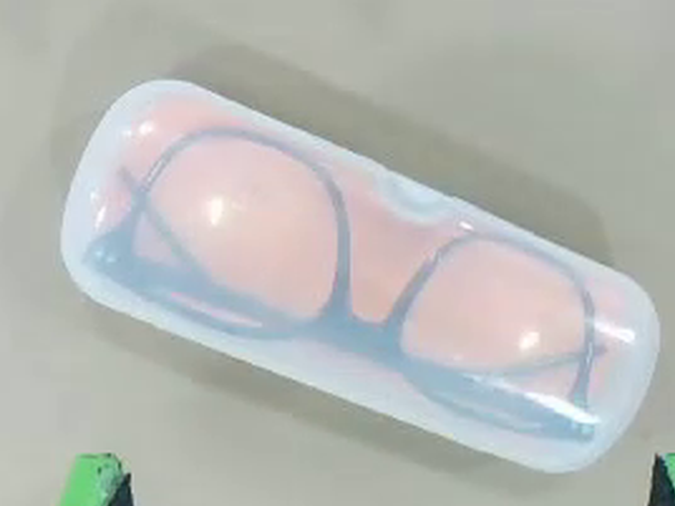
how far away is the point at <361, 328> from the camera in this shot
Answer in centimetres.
24.0 centimetres
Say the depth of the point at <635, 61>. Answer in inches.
9.9 inches
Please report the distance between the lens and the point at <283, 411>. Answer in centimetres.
26.6 centimetres
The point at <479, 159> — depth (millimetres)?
255 millimetres
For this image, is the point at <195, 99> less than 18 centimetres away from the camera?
no
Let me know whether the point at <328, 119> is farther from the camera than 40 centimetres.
no
